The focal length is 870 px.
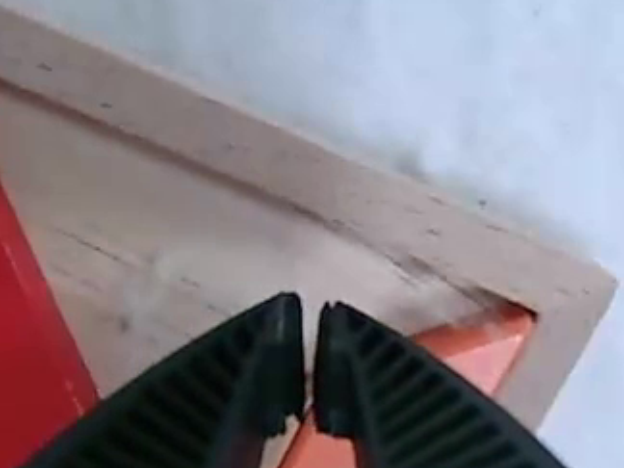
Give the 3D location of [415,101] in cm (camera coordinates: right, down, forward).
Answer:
(1.6, -2.1, 13.5)

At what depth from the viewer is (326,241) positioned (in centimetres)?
13.9

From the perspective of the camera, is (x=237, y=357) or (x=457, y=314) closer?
(x=237, y=357)

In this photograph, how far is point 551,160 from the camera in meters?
0.138

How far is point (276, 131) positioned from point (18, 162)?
40 millimetres

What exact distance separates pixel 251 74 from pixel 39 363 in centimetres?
5.7

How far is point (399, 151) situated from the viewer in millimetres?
137

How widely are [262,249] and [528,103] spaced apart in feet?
0.158

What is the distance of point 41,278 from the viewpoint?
14.0 cm

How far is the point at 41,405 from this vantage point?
14.5cm

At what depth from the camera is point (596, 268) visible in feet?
0.462

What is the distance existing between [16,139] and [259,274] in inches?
1.67

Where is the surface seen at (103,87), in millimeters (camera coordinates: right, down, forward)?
(-31, -22, 128)

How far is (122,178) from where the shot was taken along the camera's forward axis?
0.441 ft

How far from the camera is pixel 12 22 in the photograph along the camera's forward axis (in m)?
0.125

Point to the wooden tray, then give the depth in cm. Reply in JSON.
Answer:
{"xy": [212, 118], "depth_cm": 13.0}
